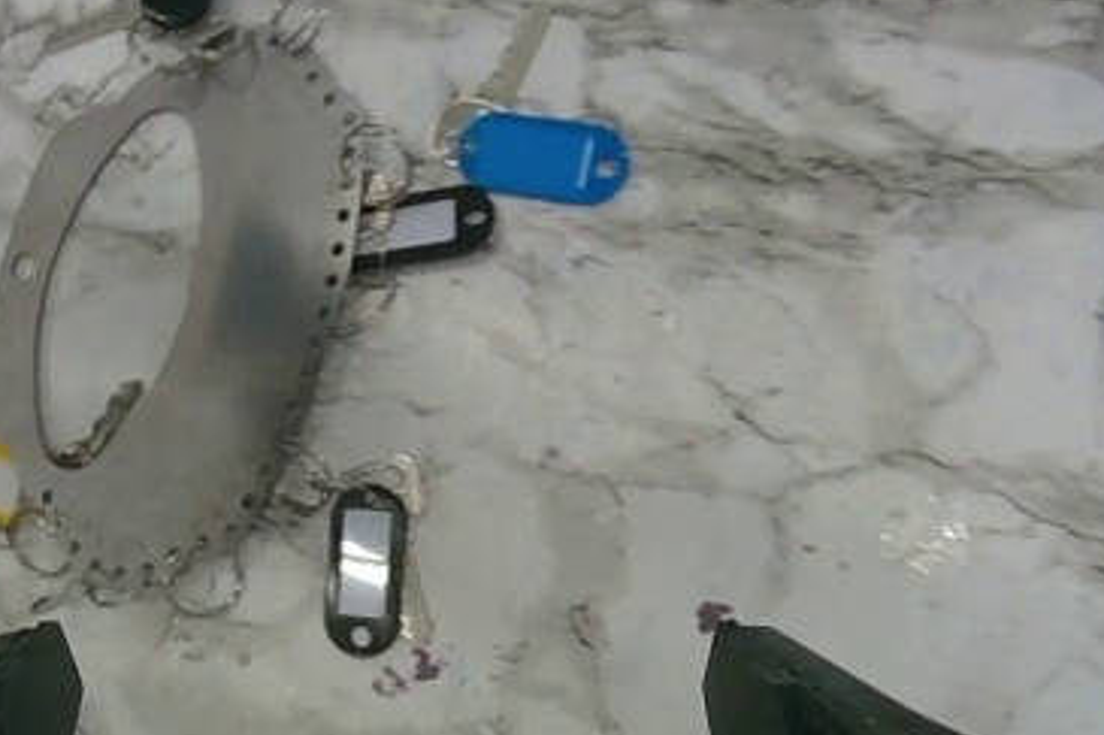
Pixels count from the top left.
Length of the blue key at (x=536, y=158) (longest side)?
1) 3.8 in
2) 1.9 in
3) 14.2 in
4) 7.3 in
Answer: 2
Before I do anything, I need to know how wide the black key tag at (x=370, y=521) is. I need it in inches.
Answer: 0.9 in
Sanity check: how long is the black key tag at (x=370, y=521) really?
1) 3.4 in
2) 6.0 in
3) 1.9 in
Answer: 3
